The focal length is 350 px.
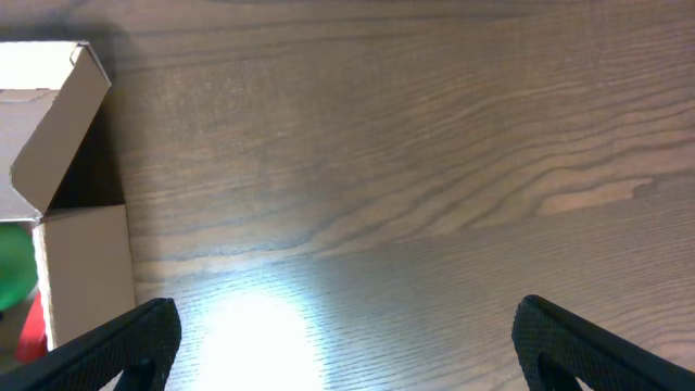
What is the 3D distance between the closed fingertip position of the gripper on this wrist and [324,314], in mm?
263

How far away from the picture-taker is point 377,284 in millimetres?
345

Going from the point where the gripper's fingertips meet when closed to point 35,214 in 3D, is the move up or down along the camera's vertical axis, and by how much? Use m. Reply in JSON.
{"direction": "up", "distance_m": 0.022}

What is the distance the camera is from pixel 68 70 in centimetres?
29.0

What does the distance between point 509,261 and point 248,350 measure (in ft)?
0.898

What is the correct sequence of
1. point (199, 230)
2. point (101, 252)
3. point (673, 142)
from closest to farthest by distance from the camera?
point (101, 252) < point (199, 230) < point (673, 142)

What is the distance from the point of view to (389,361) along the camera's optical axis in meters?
0.352

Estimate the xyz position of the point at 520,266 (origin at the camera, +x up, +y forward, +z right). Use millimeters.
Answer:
(-73, 353, 178)

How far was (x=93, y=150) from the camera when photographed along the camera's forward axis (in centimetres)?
31.8

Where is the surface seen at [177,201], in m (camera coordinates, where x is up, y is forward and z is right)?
(-0.007, 0.326, -0.155)

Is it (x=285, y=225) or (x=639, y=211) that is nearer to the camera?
(x=285, y=225)

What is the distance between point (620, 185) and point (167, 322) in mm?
420

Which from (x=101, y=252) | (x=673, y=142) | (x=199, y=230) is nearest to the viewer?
(x=101, y=252)

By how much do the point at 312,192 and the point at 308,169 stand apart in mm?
22

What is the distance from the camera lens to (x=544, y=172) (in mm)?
346

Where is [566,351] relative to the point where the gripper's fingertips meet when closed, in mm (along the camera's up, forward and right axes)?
(3, -24, 45)

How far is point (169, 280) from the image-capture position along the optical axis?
0.332m

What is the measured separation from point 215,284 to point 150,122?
16.1cm

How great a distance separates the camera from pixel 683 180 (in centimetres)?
35.7

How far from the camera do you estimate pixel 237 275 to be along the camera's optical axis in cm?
33.5

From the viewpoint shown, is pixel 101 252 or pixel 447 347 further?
pixel 447 347

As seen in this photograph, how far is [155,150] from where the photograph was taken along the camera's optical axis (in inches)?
12.65

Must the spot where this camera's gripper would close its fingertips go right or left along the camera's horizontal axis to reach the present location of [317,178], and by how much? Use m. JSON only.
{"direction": "left", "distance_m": 0.025}

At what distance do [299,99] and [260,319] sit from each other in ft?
0.701

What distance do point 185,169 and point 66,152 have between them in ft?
0.296

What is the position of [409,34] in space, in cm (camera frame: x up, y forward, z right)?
(14.9, 32.7, 6.1)

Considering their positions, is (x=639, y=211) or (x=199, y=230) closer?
(x=199, y=230)
